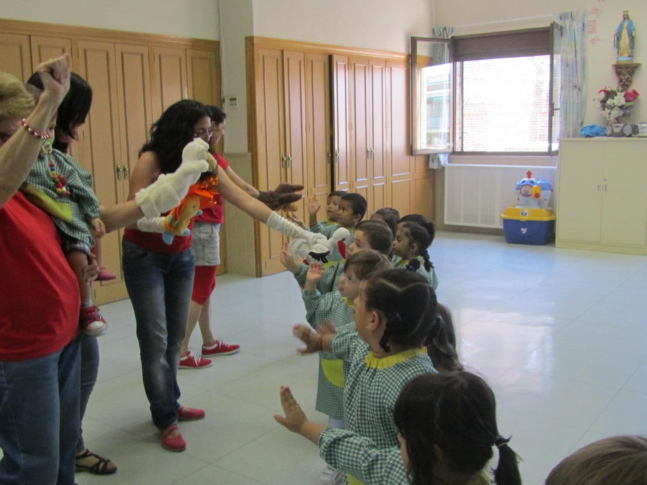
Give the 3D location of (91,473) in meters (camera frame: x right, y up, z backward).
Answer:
(-0.93, -0.93, -2.56)

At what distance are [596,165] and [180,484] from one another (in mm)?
5877

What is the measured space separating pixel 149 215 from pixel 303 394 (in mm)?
1765

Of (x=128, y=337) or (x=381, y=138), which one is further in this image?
(x=381, y=138)

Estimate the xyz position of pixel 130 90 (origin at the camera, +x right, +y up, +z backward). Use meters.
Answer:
(-1.58, 1.24, -5.25)

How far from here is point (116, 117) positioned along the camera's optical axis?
518cm

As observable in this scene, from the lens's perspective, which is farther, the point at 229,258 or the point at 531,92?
the point at 531,92

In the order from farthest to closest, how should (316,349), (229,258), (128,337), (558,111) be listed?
(558,111) > (229,258) > (128,337) > (316,349)

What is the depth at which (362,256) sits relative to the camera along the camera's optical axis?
228cm

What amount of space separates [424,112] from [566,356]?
16.1 feet

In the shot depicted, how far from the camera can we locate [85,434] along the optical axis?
2896 millimetres

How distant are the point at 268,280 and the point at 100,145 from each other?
6.31 ft

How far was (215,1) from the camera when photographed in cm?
593

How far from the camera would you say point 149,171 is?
2556mm

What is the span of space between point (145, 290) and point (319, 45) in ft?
15.0

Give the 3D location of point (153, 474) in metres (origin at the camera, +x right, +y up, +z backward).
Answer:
(-0.68, -0.92, -2.56)

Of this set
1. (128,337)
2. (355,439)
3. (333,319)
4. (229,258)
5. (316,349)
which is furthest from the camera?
(229,258)

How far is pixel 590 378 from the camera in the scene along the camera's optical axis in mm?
3508

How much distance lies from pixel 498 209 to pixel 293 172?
302 cm

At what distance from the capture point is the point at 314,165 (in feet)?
21.8

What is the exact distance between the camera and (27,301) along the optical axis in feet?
5.01

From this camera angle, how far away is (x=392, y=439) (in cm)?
169
